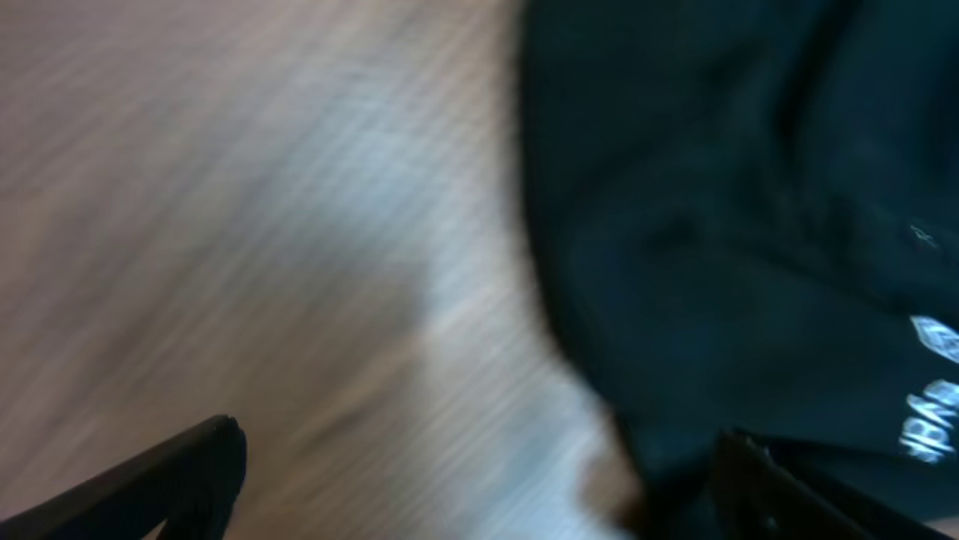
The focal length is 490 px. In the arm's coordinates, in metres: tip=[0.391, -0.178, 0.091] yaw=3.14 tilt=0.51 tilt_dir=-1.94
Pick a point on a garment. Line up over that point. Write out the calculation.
Garment: at (740, 122)
Spot straight below the gripper: (428, 361)
Error right in the image: about 0.137 m
Error up in the image: about 0.104 m
Image right, in the arm's axes = (cos(yaw), sin(yaw)) = (cos(3.14), sin(3.14)) = (-1.000, 0.002)
Image up, in the arm's axes = (-sin(yaw), cos(yaw)) = (-0.002, -1.000)
Move = error right * image right + error up * image up = 0.137 * (-1.000, 0.002) + 0.104 * (-0.002, -1.000) = (-0.137, -0.104) m
New position = tip + move = (0.391, -0.178) + (-0.137, -0.104) = (0.254, -0.282) m
Length of the move = sqrt((-0.137)^2 + (-0.104)^2) = 0.172 m
Already lined up (within 0.02 m)? 0.172 >= 0.02, so no
